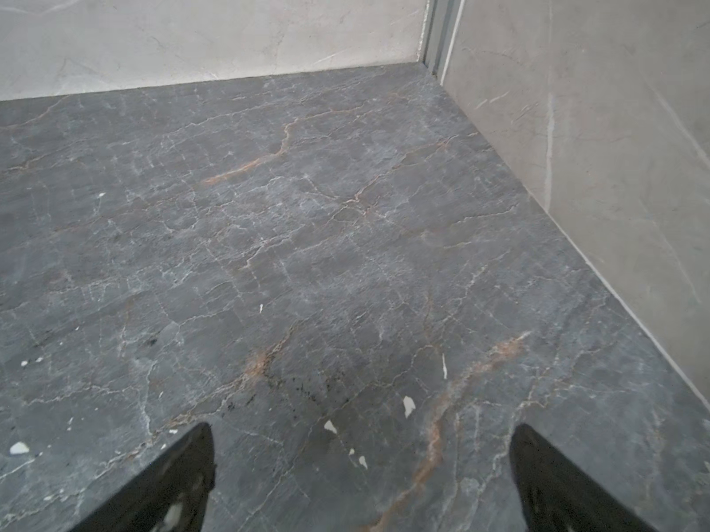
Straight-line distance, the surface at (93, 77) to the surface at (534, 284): 0.506m.
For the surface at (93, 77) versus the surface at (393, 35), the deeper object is the surface at (393, 35).
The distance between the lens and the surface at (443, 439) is 0.170m.
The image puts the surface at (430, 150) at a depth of 0.311m.
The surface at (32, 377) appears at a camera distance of 0.179m.
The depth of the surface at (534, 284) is 0.229m.
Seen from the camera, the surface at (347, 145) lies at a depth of 0.308m.
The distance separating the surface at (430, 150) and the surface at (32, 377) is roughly 0.345m.
